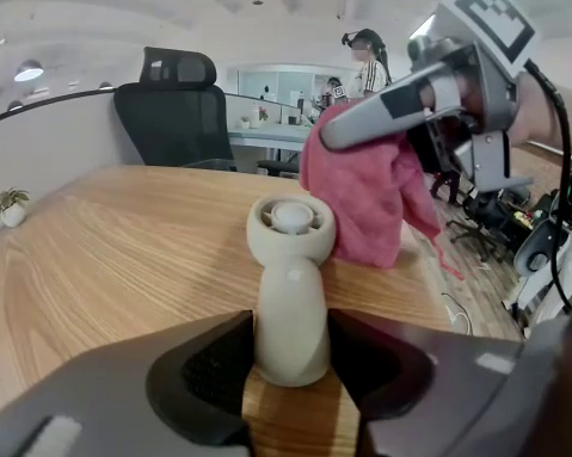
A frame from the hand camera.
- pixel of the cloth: column 364, row 199
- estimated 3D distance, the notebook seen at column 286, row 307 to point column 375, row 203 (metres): not in this picture
